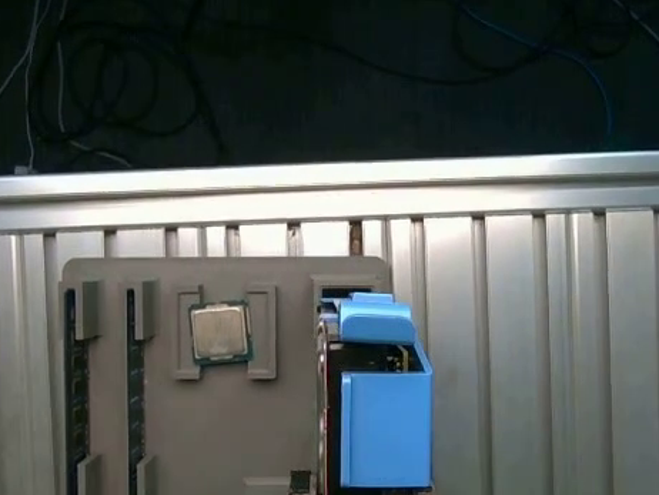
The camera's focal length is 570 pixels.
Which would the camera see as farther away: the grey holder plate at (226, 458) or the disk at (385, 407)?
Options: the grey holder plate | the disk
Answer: the grey holder plate
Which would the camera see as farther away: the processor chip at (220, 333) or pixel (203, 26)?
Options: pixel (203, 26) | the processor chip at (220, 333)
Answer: pixel (203, 26)
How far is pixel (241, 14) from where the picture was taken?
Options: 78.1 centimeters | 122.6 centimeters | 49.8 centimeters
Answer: 122.6 centimeters
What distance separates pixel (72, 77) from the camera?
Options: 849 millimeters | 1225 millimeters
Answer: 1225 millimeters
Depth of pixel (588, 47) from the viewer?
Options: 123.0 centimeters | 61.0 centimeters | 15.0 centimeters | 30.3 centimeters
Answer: 123.0 centimeters
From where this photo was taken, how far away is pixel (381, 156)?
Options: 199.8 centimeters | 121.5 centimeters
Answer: 121.5 centimeters
